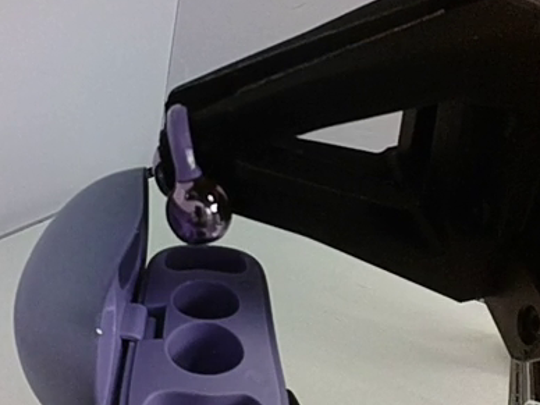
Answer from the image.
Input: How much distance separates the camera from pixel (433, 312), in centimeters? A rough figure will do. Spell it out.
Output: Sixty-seven centimetres
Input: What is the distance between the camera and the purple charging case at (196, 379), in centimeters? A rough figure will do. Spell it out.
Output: Seven centimetres
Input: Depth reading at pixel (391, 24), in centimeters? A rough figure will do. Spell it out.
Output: Ten centimetres
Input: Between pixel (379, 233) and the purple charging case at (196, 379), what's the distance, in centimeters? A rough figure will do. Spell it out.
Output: Five centimetres
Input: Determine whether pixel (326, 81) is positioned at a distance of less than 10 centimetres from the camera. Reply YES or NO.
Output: YES
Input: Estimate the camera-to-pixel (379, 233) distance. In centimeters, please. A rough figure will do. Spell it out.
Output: Ten centimetres
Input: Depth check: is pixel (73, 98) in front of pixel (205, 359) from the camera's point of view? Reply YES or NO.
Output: NO
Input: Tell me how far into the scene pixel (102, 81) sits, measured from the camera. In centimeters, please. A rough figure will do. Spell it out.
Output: Seventy-four centimetres
